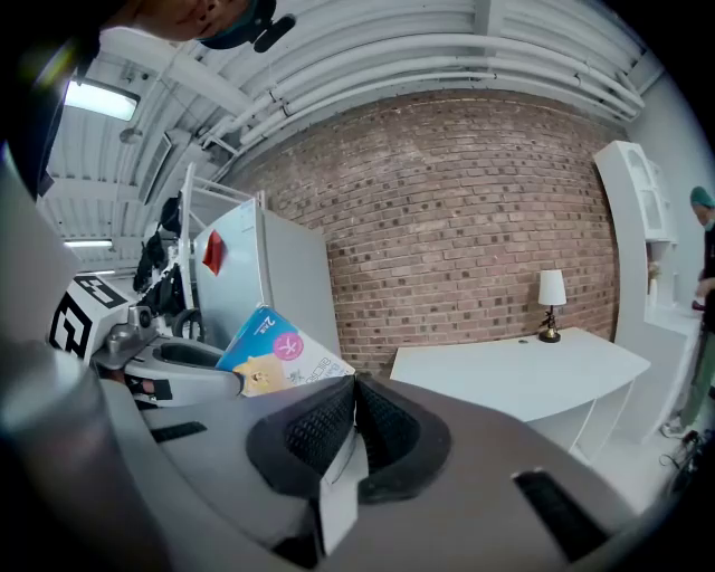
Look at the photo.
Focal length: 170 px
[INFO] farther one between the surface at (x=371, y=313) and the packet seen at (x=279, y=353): surface at (x=371, y=313)
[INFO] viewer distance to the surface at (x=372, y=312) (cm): 101.5
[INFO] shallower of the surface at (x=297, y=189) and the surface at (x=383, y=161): surface at (x=383, y=161)
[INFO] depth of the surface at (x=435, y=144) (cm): 78.6
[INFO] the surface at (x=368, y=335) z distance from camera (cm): 104.1
